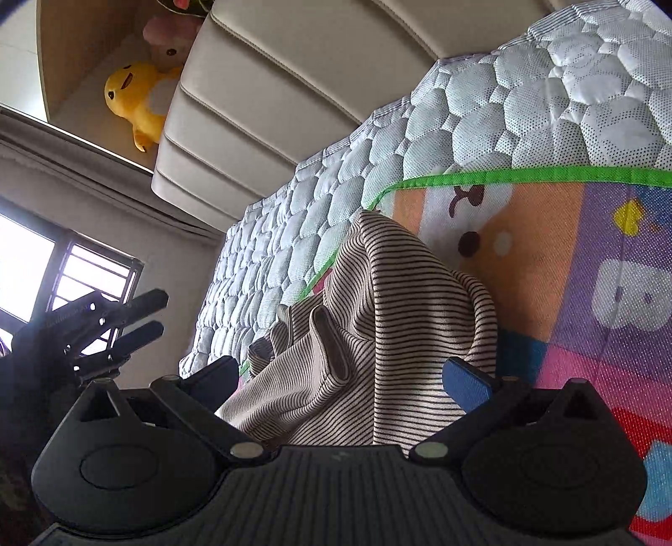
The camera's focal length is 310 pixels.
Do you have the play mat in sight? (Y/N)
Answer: Y
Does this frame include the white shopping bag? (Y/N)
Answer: N
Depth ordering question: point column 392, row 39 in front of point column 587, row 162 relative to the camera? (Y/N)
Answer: N
